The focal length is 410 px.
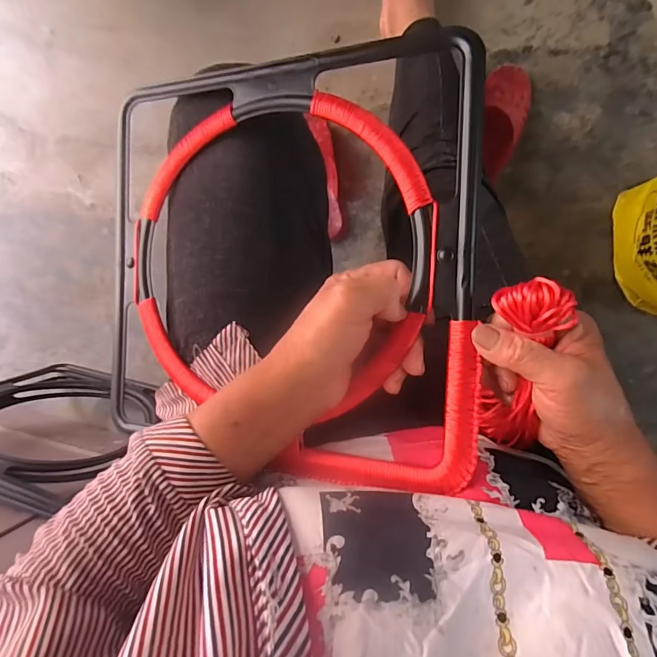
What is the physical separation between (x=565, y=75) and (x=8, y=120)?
1070 mm

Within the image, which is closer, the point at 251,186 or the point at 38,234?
the point at 251,186

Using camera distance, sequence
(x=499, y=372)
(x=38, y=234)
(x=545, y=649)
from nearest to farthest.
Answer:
(x=545, y=649) → (x=499, y=372) → (x=38, y=234)

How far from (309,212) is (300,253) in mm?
43

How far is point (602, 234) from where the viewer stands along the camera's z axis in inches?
27.81

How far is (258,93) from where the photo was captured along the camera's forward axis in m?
0.346

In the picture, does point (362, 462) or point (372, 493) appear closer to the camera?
point (372, 493)

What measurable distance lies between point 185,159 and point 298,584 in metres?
0.336

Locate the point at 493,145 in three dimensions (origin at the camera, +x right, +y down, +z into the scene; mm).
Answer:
(269, -298, 674)

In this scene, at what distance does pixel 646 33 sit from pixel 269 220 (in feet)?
2.555

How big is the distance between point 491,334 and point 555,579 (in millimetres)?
139

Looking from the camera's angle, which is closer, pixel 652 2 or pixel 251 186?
pixel 251 186

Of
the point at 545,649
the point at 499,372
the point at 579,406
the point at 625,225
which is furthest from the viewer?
the point at 625,225

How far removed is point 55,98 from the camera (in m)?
0.843

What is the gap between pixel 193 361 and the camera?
36.1 cm

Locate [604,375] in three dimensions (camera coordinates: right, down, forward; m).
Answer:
(0.172, 0.030, 0.258)

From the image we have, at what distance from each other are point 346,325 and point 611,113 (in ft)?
2.453

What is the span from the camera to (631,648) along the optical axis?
0.192 meters

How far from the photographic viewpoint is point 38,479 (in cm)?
52.8

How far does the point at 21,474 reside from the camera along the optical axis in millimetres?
523

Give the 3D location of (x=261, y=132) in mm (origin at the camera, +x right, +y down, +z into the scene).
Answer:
(-59, -170, 360)

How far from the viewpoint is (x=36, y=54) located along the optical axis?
2.748ft

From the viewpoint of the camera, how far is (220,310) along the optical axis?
349 mm
